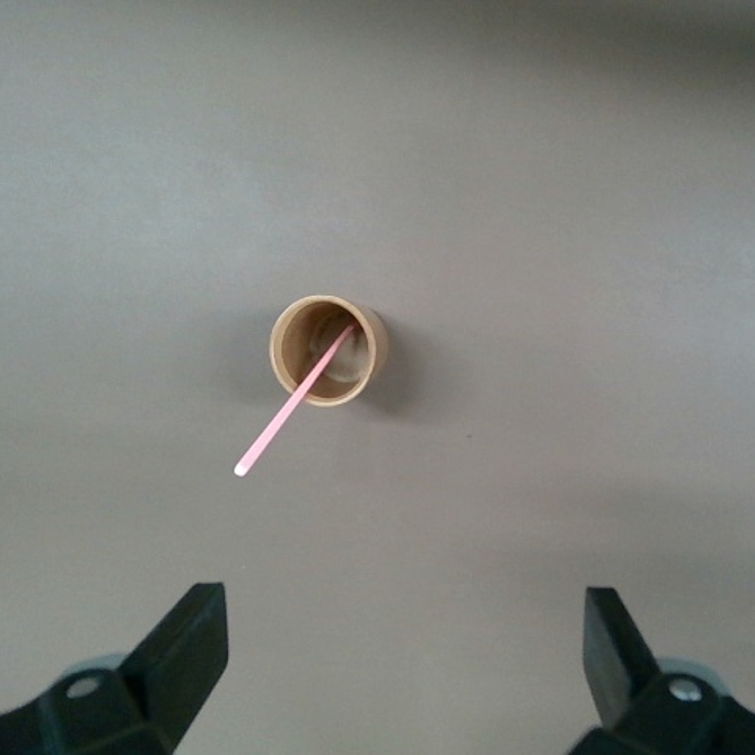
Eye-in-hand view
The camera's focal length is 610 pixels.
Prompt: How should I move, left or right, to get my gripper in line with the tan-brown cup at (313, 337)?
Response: Left.

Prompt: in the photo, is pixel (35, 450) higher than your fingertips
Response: Yes.

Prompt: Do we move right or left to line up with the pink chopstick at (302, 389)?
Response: Left.

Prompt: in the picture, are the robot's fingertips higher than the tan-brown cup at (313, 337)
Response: No.

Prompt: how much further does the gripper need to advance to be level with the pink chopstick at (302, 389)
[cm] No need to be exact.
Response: 30 centimetres.

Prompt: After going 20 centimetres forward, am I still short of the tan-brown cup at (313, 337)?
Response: Yes.

